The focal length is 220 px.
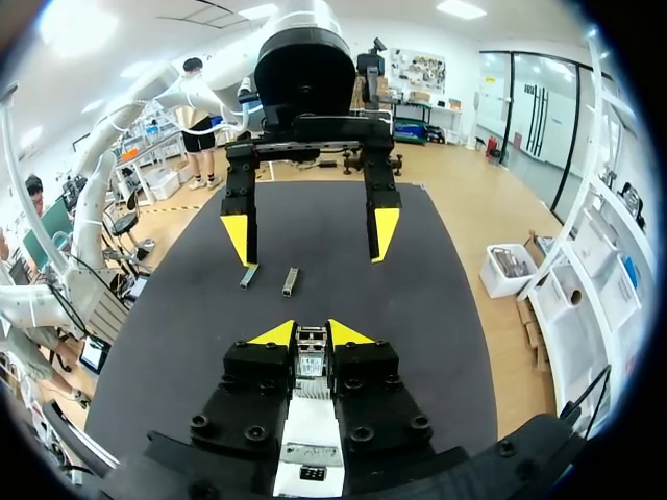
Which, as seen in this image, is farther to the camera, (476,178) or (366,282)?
(476,178)

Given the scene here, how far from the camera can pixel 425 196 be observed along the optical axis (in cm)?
57.1

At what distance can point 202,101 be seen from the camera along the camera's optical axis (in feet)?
1.111

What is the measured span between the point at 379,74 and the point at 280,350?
242.7cm

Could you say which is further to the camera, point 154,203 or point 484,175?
point 154,203

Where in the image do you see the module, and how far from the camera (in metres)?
(310, 363), 0.098 metres

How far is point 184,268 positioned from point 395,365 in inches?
18.84

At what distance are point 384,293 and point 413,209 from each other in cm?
27.4

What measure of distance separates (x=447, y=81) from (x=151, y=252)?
15.787ft

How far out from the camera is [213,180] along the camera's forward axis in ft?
8.280

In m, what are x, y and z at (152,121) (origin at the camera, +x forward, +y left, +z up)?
(2.344, 2.659, 1.938)

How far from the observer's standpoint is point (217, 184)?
2529mm

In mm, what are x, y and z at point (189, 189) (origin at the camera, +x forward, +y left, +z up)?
(2615, 1809, 746)

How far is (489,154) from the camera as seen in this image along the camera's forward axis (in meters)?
2.757

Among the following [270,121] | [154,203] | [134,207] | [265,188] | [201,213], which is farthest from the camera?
[154,203]

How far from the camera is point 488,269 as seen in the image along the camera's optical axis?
3.569ft

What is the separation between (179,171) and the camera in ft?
8.814

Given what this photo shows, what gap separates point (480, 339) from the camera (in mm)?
257
